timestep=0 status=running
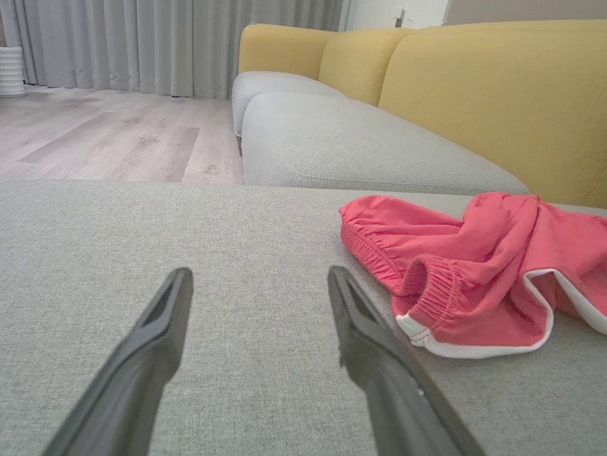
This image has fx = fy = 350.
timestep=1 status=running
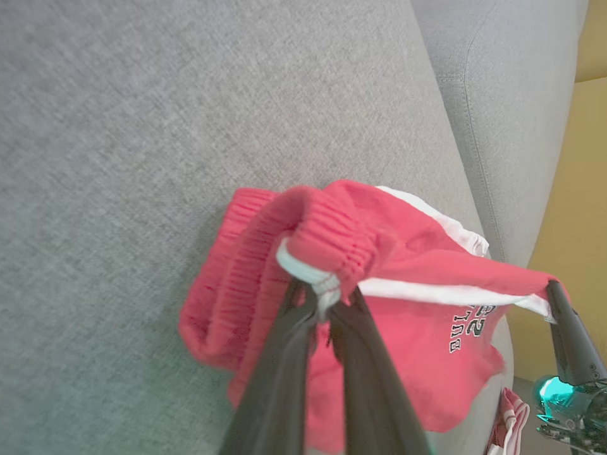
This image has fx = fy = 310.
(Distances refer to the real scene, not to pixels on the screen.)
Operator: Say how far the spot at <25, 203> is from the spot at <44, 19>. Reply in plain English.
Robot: ~6.0 centimeters
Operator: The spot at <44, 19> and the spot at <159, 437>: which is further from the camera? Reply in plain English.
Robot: I think the spot at <159, 437>.
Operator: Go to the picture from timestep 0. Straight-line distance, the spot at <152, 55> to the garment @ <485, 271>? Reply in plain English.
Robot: My estimate is 380.2 centimeters.
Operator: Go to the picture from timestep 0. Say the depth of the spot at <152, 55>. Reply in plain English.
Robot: It's 325.5 centimeters away.
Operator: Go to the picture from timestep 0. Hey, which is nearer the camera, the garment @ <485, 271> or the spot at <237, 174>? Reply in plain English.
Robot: That would be the garment @ <485, 271>.
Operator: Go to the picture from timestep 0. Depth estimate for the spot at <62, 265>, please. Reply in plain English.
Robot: The camera is 23.7 centimeters from the spot at <62, 265>.
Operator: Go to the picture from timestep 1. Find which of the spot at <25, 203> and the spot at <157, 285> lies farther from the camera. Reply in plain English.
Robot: The spot at <157, 285> is the farther one.
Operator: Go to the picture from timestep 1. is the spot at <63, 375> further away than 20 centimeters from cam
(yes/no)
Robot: no
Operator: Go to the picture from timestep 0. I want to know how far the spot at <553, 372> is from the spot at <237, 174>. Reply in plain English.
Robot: Just about 148.4 centimeters.
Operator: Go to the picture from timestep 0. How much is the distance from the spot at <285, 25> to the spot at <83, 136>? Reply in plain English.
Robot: Somewhere around 238.5 centimeters.
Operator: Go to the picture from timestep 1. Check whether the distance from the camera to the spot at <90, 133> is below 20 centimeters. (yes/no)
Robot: yes
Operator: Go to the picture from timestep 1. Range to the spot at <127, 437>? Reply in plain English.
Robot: Around 12.1 centimeters.
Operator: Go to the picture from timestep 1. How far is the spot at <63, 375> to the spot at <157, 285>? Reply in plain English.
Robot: 4.2 centimeters or so.
